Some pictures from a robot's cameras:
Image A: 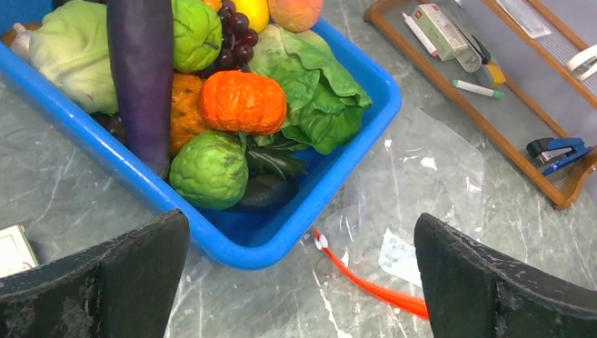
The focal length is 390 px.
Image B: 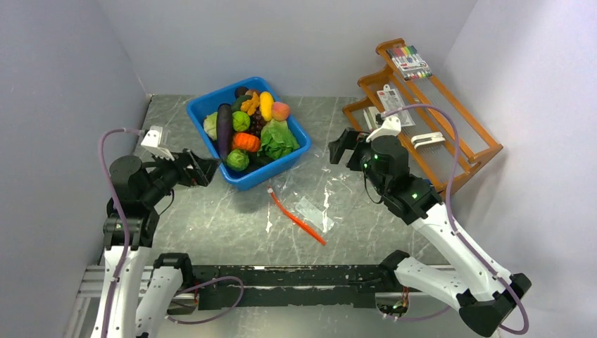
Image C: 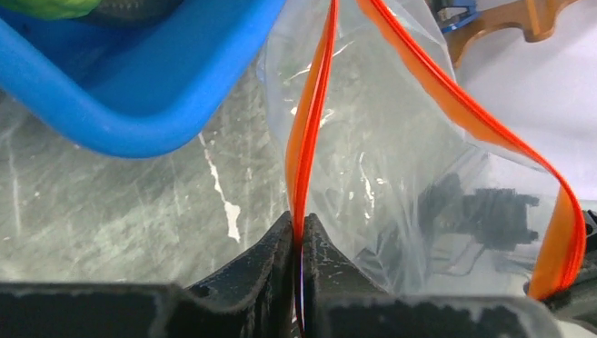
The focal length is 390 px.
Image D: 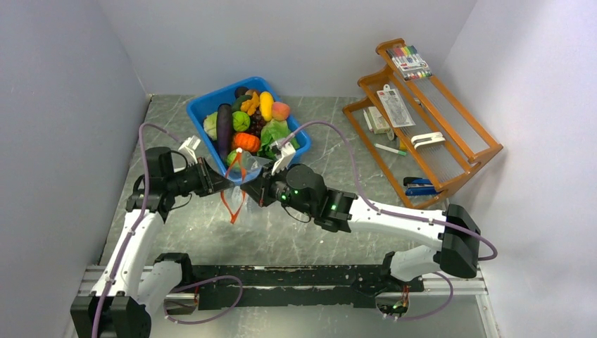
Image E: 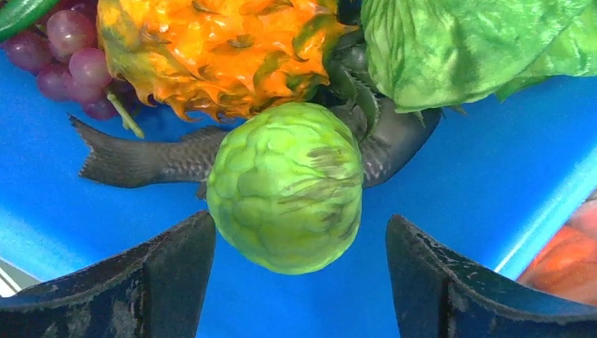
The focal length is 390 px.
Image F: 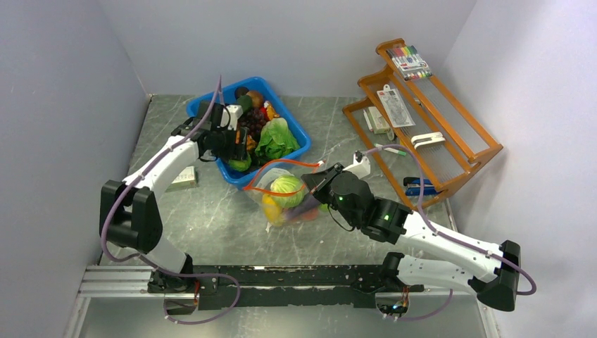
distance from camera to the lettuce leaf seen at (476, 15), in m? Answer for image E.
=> 0.13m.
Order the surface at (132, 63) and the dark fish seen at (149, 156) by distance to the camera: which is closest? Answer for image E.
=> The surface at (132, 63).
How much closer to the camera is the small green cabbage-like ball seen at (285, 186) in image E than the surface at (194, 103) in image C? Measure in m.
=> 0.05m.
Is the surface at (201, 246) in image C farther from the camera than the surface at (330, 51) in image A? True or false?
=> False.
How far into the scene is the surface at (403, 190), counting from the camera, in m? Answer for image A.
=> 0.57m.
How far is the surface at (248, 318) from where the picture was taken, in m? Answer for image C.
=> 0.05m.
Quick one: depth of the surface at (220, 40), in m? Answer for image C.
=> 0.21m.
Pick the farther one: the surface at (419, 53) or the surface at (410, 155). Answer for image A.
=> The surface at (419, 53).
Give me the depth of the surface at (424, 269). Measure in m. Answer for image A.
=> 0.13m.
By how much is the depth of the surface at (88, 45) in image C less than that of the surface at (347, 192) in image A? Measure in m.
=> 0.26m.
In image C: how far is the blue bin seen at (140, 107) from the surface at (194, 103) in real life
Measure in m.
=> 0.03m.
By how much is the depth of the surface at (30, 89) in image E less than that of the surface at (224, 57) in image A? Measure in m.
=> 0.22m.
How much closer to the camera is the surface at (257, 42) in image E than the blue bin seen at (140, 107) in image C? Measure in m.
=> 0.04m.
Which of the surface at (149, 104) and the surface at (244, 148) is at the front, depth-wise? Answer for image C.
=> The surface at (149, 104).
